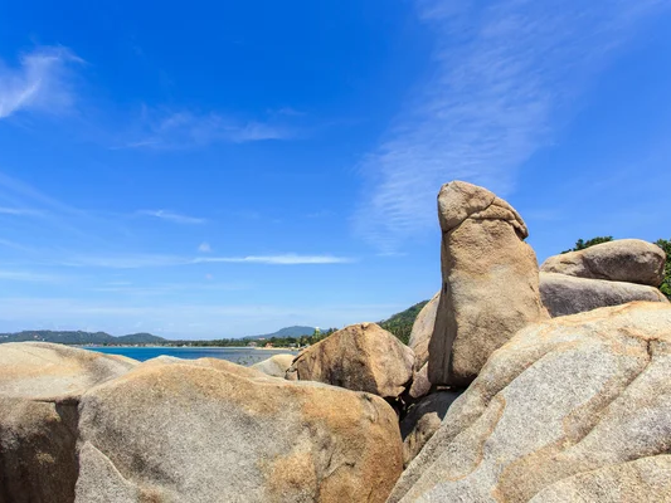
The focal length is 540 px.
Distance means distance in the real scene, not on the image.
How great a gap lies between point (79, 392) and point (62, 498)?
1934 mm

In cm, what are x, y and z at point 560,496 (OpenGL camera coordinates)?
(201, -218, -487)

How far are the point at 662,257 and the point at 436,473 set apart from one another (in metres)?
22.8

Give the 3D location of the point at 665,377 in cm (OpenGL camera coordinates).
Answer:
(338, -130, -563)

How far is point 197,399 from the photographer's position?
294 inches

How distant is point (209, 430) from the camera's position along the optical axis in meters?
7.30

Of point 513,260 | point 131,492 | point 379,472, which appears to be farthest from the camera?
point 513,260

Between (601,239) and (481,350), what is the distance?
56158 mm

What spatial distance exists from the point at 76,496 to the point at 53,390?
101 inches

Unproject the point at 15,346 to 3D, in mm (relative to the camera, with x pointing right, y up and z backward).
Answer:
(-6421, -1910, -10652)

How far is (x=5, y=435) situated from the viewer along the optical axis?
8834 mm

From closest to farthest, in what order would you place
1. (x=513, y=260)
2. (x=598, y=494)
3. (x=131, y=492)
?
(x=598, y=494) → (x=131, y=492) → (x=513, y=260)

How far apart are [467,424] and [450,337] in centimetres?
477

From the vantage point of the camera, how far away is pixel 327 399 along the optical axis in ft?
26.3

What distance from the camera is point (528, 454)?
220 inches

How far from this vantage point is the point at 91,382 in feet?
31.0

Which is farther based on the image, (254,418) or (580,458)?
(254,418)

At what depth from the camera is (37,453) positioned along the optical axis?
28.7ft

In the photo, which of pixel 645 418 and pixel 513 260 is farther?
pixel 513 260

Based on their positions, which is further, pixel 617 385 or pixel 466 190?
pixel 466 190

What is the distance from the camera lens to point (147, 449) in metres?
7.10

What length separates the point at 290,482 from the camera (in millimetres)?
7231

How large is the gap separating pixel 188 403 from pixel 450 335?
19.2 ft
